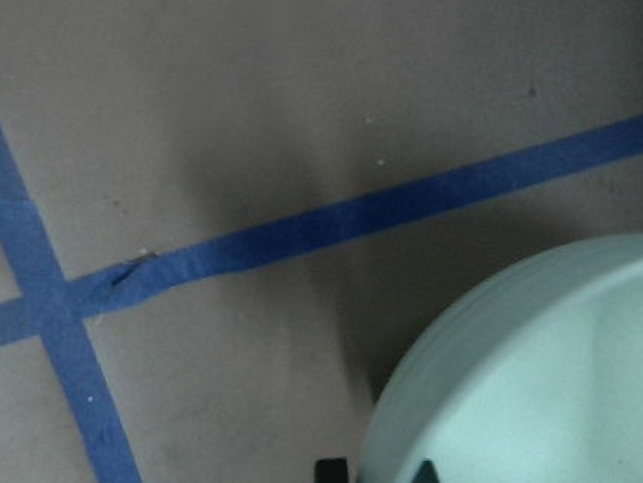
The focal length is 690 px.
How far away does the surface at [461, 348] sit from the point where this was shot in cm? Round it. Answer: 14 centimetres
What's the depth of the surface at [455, 257] in this frame in cm? Round it. Answer: 18 centimetres
Estimate the true distance between the surface at [388, 454] and the surface at [322, 352]. Measure in cm. Round it. Answer: 4 centimetres
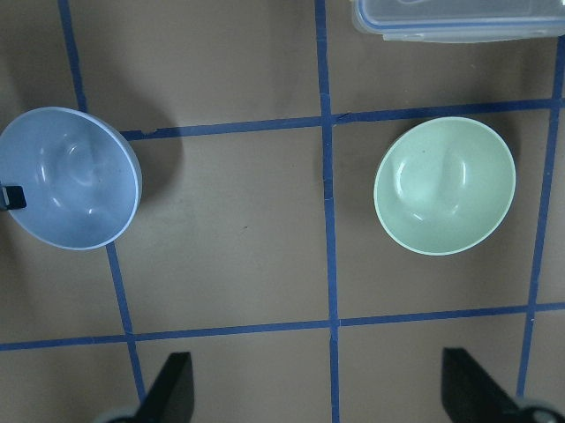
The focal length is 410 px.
How far away does the surface at [207, 339] sit from the point where this was shot in cm? Round it. Answer: 50 centimetres
What's the depth of the surface at [94, 229] in this frame in cm? Round it. Answer: 41 centimetres
Estimate the true distance between the surface at [463, 212] and the surface at [354, 159]. Measure in cm. Round it. Answer: 13 centimetres
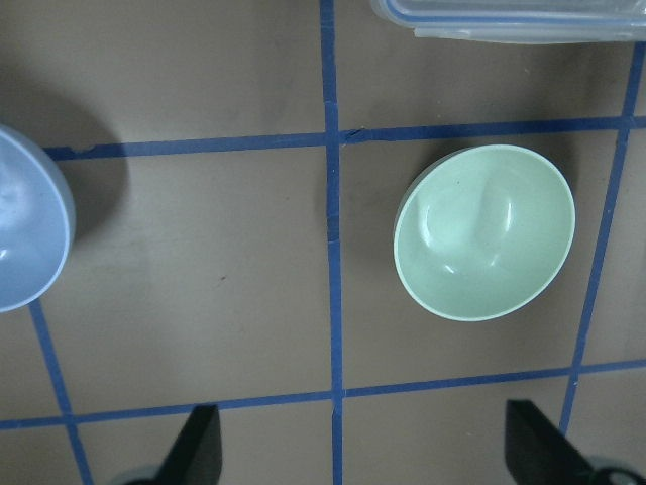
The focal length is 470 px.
How far away does the surface at [437, 256] sit from the point where this was shot in cm? Round it. Answer: 39 centimetres
What's the depth of the surface at [12, 348] in this frame in cm? Round it. Answer: 39 centimetres
Estimate the true distance between the surface at [201, 434] and the surface at [437, 256]. Measure in cm. Round it. Answer: 30 centimetres
